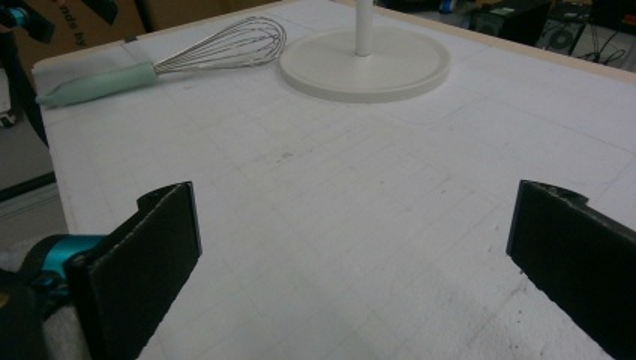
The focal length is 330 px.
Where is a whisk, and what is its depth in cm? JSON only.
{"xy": [246, 45], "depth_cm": 47.6}
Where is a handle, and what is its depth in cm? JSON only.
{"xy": [84, 89], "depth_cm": 36.3}
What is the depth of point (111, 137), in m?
0.312
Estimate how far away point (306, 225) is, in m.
0.218
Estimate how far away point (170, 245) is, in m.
0.076
